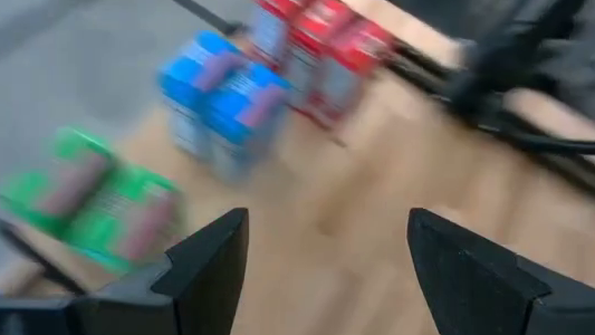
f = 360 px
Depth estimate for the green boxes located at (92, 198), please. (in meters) 0.271 metres.
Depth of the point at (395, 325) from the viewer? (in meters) 0.518 metres.
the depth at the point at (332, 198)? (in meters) 0.590 metres.
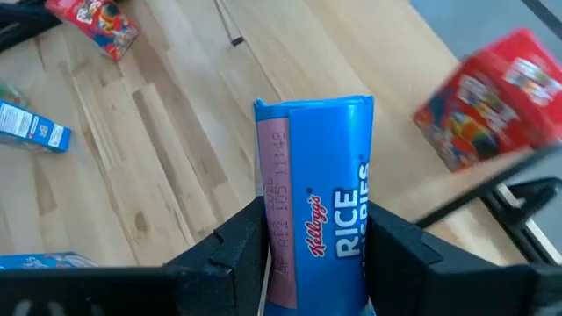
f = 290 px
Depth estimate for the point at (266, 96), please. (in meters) 0.490 metres.
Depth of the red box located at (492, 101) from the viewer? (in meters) 0.197 metres.
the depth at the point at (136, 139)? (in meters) 0.487 metres.
